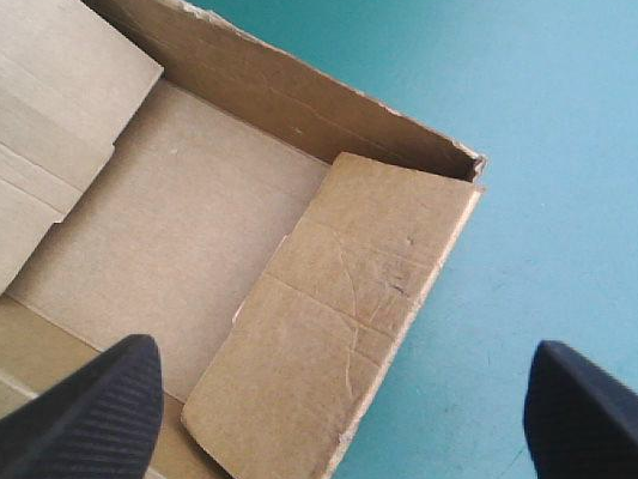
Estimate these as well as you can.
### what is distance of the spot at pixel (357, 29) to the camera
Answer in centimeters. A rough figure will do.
Approximately 41 centimeters

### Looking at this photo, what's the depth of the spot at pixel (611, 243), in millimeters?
Approximately 362 millimeters

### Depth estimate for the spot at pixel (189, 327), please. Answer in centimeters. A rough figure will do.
Approximately 37 centimeters

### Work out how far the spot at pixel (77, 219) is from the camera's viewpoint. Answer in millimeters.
Approximately 385 millimeters

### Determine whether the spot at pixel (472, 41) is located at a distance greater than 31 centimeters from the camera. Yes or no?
Yes

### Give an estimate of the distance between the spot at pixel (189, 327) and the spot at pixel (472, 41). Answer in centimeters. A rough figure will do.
Approximately 26 centimeters

